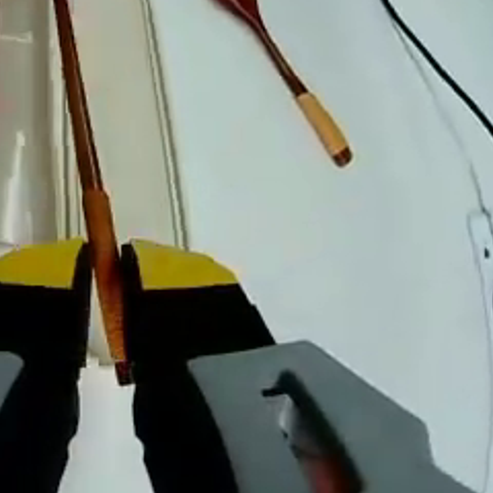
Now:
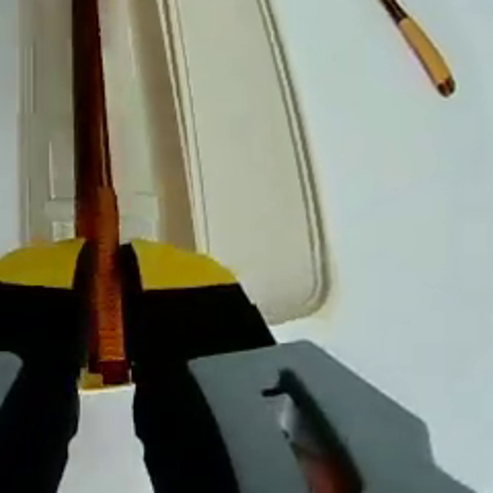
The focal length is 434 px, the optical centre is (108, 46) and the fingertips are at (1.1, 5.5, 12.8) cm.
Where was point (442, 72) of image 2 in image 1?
[339, 144]
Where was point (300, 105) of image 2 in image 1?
[182, 186]
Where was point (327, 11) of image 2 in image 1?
[224, 89]
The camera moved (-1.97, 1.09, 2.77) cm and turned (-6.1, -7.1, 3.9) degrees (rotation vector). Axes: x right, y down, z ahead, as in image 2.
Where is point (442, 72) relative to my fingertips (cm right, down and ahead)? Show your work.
In image 1: (339, 144)
Lens distortion: too large to triangulate
Depth by eye ≈ 20.3 cm
Right of the camera ≈ 20.0 cm
Down from the camera ≈ 1.6 cm
From the fingertips = (right, down, depth) - fingertips = (20.0, 1.6, 20.3) - (1.1, 5.5, 12.8) = (18.9, -3.9, 7.5) cm
Between the fingers? no
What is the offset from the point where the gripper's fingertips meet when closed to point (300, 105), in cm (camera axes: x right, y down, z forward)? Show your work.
In image 1: (182, 186)
Lens distortion: too large to triangulate
Depth by eye ≈ 18.3 cm
Right of the camera ≈ 8.8 cm
Down from the camera ≈ 2.7 cm
From the fingertips = (right, down, depth) - fingertips = (8.8, 2.7, 18.3) - (1.1, 5.5, 12.8) = (7.7, -2.8, 5.5) cm
Between the fingers? no
